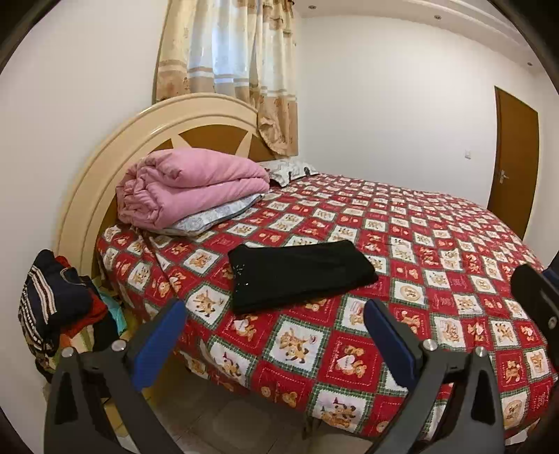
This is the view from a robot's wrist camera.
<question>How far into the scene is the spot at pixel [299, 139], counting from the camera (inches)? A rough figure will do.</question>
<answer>Somewhere near 86 inches.</answer>
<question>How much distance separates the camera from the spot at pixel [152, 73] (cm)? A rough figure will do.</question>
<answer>The camera is 66 centimetres from the spot at pixel [152, 73].</answer>
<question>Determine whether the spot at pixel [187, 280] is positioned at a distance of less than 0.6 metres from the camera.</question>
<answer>yes</answer>
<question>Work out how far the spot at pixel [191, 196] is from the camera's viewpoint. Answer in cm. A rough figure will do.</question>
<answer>Roughly 58 centimetres.</answer>
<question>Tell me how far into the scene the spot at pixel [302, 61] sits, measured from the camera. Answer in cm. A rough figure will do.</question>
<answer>Depth: 180 centimetres.</answer>
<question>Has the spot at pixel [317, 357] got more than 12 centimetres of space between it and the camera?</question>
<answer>yes</answer>
